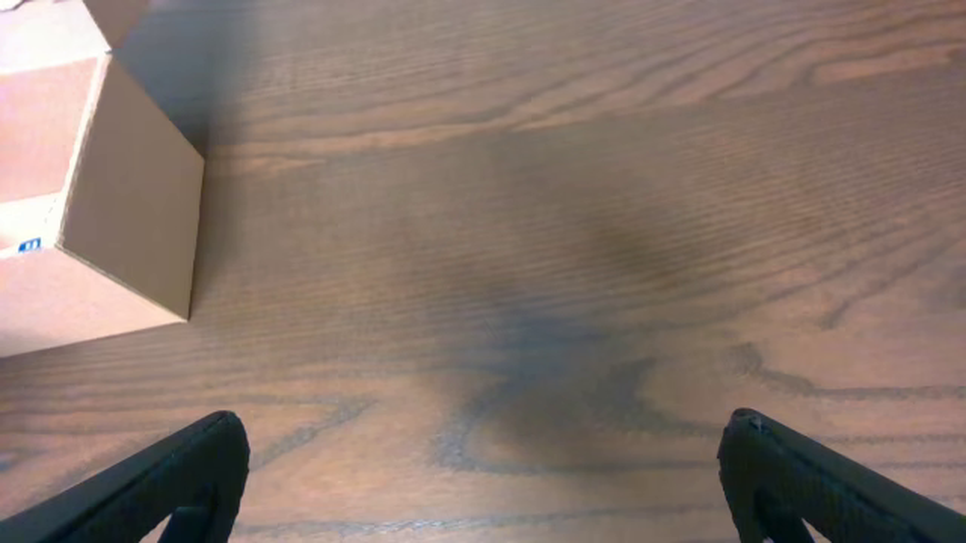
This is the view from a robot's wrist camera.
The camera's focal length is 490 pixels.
Is the container @ (129,213) further left than the gripper is? Reply YES or NO.

YES

how much further does the gripper need to advance to be level with the container @ (129,213)
[cm] Number only.

18.5

